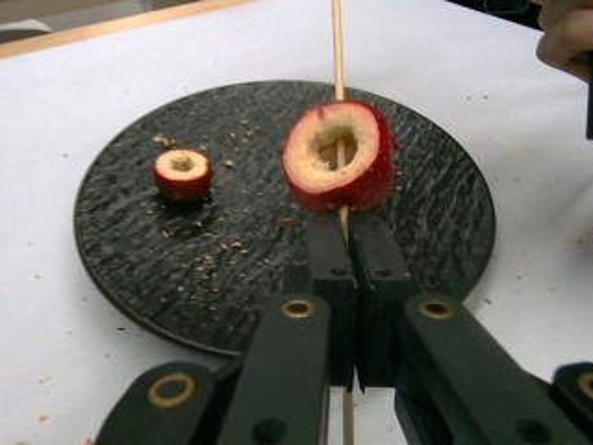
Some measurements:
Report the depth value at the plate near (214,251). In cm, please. approx. 19 cm
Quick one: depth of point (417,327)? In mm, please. approx. 65 mm
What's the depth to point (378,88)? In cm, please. approx. 33 cm
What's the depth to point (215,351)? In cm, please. approx. 14 cm
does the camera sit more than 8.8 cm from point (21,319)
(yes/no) yes
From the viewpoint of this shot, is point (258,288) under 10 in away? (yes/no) yes
